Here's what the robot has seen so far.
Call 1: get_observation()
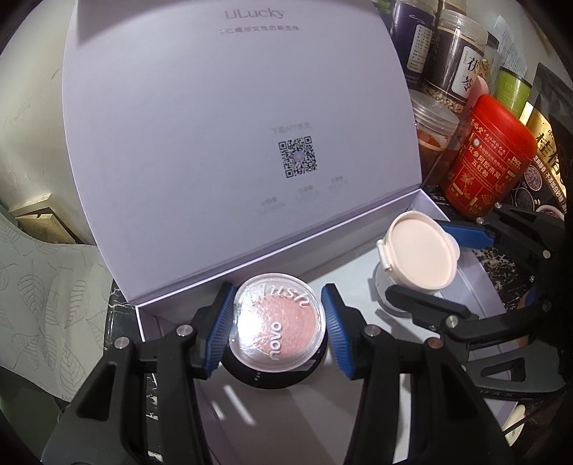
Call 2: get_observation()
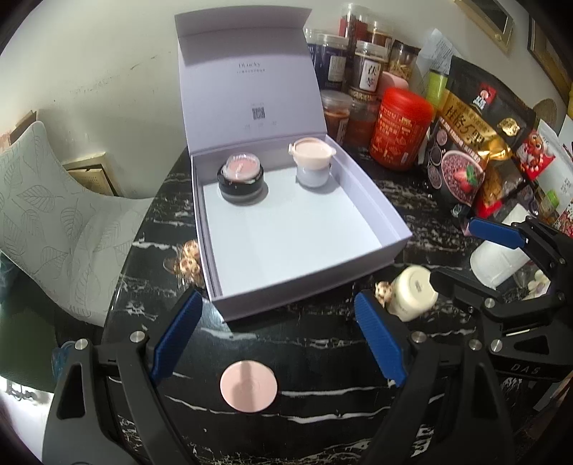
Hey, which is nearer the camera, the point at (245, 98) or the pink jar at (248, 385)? The pink jar at (248, 385).
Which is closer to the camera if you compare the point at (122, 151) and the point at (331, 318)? The point at (331, 318).
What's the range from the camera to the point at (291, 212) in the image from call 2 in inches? 11.8 in.
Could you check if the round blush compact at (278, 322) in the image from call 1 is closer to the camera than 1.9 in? Nope.
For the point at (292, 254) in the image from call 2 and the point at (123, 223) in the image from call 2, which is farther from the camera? The point at (123, 223) in the image from call 2.
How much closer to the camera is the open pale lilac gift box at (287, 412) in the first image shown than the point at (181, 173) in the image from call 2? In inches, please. 9.5 in.
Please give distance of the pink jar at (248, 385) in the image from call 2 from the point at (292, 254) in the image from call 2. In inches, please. 6.1 in.
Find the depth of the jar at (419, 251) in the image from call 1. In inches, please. 4.7 in.
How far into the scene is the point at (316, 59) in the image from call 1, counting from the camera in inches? 3.7 in.
